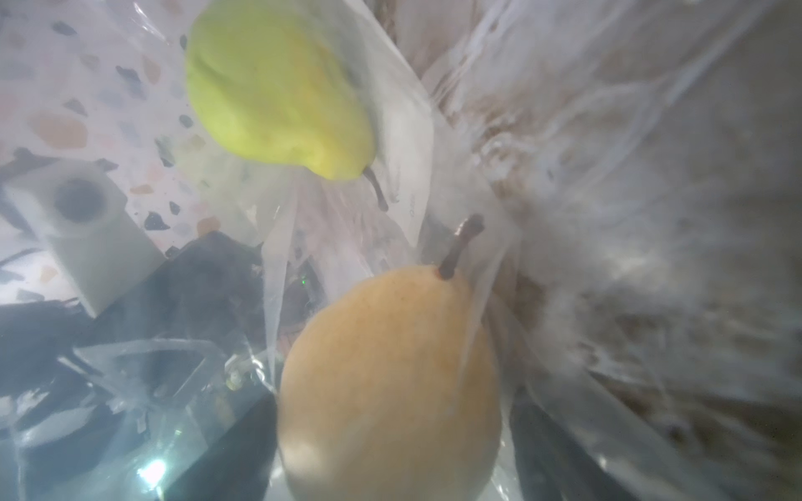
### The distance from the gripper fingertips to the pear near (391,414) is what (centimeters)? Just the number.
2.6

